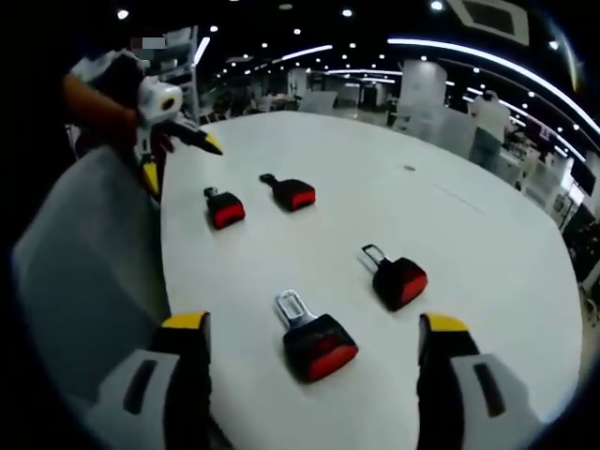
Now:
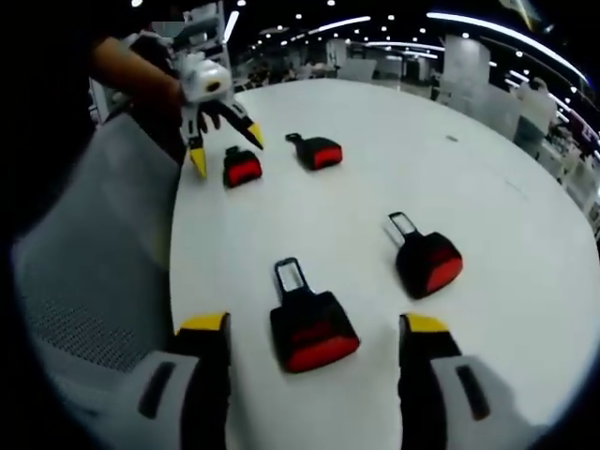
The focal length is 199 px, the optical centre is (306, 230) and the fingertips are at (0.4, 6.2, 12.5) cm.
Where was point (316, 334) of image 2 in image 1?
[325, 346]
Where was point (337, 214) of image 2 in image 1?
[317, 250]
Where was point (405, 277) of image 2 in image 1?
[382, 295]
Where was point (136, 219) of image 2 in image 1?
[114, 259]
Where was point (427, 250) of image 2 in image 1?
[397, 272]
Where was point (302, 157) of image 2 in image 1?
[279, 199]
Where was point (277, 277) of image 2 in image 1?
[280, 307]
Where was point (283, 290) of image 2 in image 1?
[287, 318]
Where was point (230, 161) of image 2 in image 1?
[214, 204]
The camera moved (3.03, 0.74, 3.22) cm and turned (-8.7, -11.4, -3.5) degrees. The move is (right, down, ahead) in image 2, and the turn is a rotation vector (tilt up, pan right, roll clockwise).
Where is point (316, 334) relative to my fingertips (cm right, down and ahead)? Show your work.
In image 1: (325, 346)
Lens distortion: significant, but it mostly cancels in the depth
Corrected for the turn = (325, 346) rotated by (8.7, 11.4, 3.5) degrees = (357, 314)
Shift in x = 357 − 316 = 41 px
Pixels from centre = 357 − 306 = 51 px
Depth = (focal length × move right − pixels from centre × move ahead) / shift = (199 × 3.03 − 51 × 3.22) / 41 = (602.97 − 164.22) / 41 = 438.75 / 41 = 10.7 cm
Right of the camera ≈ 0.6 cm
Down from the camera ≈ 6.2 cm
From the fingertips = (right, down, depth) − fingertips = (0.6, 6.2, 10.7) − (0.4, 6.2, 12.5) = (0.2, 0.0, -1.8) cm
Would closing now pinch that exact spot? yes
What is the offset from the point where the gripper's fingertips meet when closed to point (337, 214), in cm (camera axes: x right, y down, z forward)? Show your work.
In image 1: (317, 250)
Lens distortion: small
Corrected for the turn = (317, 250) rotated by (8.7, 11.4, 3.5) degrees = (357, 222)
Shift in x = 357 − 337 = 20 px
Pixels from centre = 357 − 306 = 51 px
Depth = (focal length × move right − pixels from centre × move ahead) / shift = (199 × 3.03 − 51 × 3.22) / 20 = (602.97 − 164.22) / 20 = 438.75 / 20 = 21.9 cm
Right of the camera = (x − centre x) × depth / focal length = (337 − 306) × 21.9 / 199 = 3.4 cm
Down from the camera = (y − centre y) × depth / focal length = (214 − 230) × 21.9 / 199 = -1.8 cm
From the fingertips = (right, down, depth) − fingertips = (3.4, -1.8, 21.9) − (0.4, 6.2, 12.5) = (3.0, -8.0, 9.4) cm
Would closing now pinch that exact spot? no
